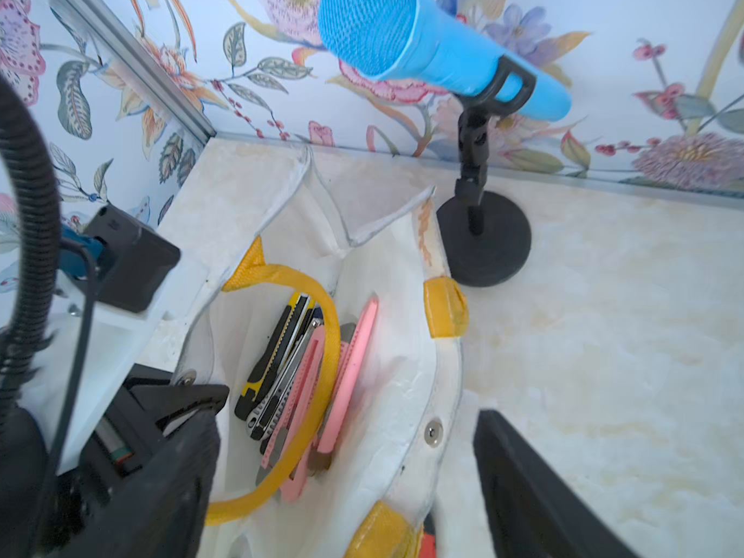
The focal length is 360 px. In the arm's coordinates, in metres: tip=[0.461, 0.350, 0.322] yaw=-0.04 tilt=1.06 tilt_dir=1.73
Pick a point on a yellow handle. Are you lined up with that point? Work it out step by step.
Yellow handle: pixel (331, 346)
Going straight down, the gripper lands at: (453, 466)
Error right in the image: about -0.092 m
Error up in the image: about 0.088 m
Image right, in the arm's axes = (cos(yaw), sin(yaw)) = (cos(-0.04), sin(-0.04)) = (0.999, -0.040)
Image up, in the arm's axes = (-sin(yaw), cos(yaw)) = (0.040, 0.999)
Move = error right * image right + error up * image up = -0.092 * (0.999, -0.040) + 0.088 * (0.040, 0.999) = (-0.088, 0.092) m
Target = tip + move = (0.461, 0.350) + (-0.088, 0.092) = (0.373, 0.442) m
Distance to move = sqrt((-0.088)^2 + 0.092^2) = 0.127 m
Lined up (within 0.02 m)? 0.127 >= 0.02, so no
